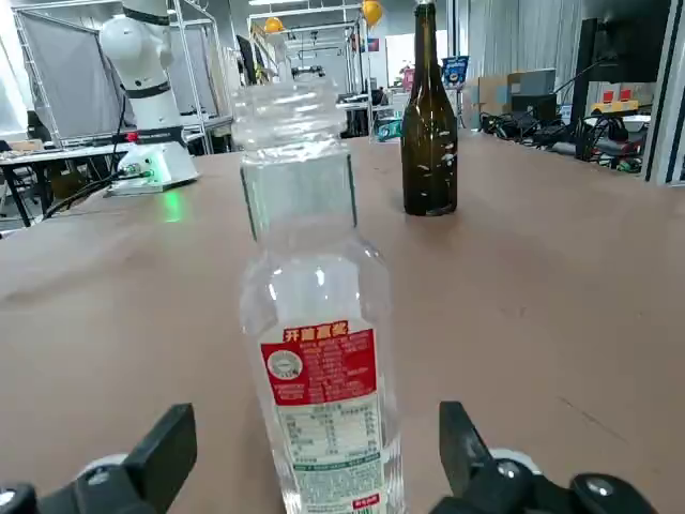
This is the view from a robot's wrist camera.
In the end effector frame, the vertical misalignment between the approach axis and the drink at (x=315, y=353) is 0.8 inches up.
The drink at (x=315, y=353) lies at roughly 5.8 inches from the camera.
